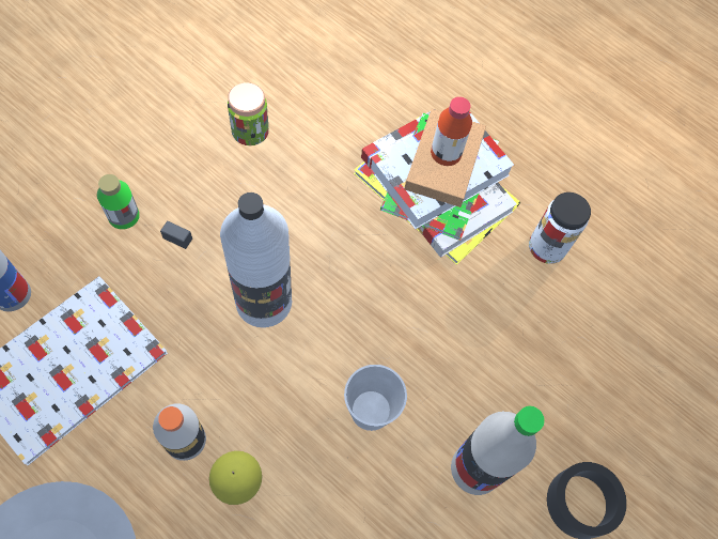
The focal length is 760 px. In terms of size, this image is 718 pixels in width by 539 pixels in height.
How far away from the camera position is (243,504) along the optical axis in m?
1.067

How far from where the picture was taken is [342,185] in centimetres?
129.5

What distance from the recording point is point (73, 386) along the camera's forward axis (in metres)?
1.110

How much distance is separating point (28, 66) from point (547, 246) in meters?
0.956

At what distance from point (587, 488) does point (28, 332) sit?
0.860 metres

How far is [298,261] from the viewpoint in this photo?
1.230 meters

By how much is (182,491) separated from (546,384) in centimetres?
56.4

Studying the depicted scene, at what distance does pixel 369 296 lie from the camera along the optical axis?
3.973 feet

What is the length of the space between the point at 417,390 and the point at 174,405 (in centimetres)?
36.0

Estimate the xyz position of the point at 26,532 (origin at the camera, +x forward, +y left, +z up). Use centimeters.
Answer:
(103.2, 44.8, -35.3)

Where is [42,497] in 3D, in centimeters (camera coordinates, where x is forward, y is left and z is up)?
(104.1, 43.0, -31.0)

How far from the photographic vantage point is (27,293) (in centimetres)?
116.4

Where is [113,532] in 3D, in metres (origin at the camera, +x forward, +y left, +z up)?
(1.031, 0.330, -0.354)

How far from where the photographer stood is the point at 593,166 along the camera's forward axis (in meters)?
1.344

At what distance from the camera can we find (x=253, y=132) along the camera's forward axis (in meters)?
1.276

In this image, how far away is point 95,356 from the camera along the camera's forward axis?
1130mm

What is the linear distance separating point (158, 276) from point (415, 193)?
0.426m

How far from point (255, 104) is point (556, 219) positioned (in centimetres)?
51.4
